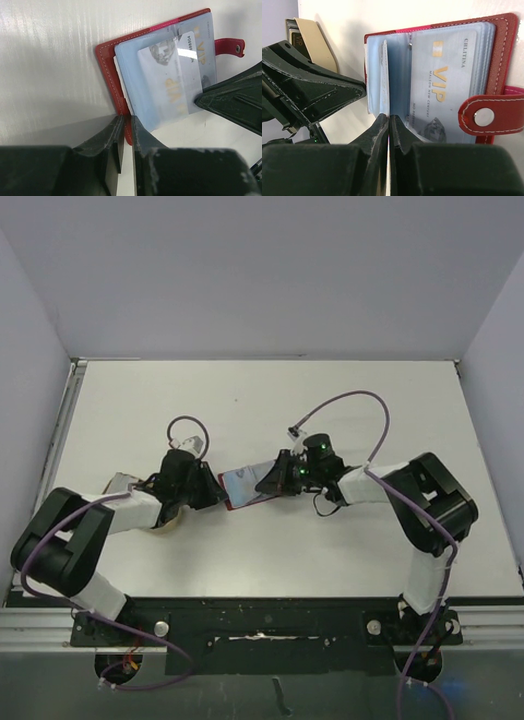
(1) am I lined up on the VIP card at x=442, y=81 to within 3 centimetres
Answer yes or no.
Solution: no
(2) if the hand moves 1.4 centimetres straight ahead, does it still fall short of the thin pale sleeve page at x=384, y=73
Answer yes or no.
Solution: yes
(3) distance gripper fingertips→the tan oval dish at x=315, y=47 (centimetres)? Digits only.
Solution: 22.6
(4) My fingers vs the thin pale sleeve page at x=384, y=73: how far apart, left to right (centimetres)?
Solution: left: 0.5
